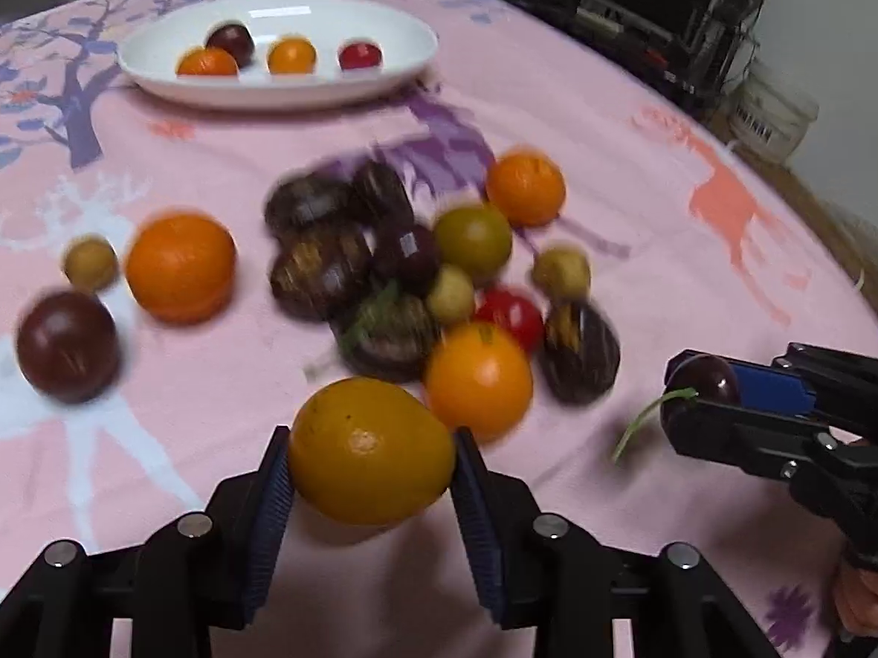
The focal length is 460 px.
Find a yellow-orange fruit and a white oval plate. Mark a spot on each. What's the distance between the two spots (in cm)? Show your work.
Yellow-orange fruit: pixel (370, 452), depth ≈ 9.8 cm
White oval plate: pixel (378, 84), depth ≈ 26.2 cm
Offset in the image plane ≈ 18.2 cm
Depth offset = 26.2 − 9.8 = 16.4 cm
Distance = √(offset in the image plane² + depth offset²) = √(18.2² + 16.4²) = 24.5 cm
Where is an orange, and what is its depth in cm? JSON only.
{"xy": [181, 266], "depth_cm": 15.4}
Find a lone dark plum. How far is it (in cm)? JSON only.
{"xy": [69, 348], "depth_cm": 13.0}
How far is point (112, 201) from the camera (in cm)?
20.9
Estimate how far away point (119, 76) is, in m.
0.293
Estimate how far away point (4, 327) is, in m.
0.158
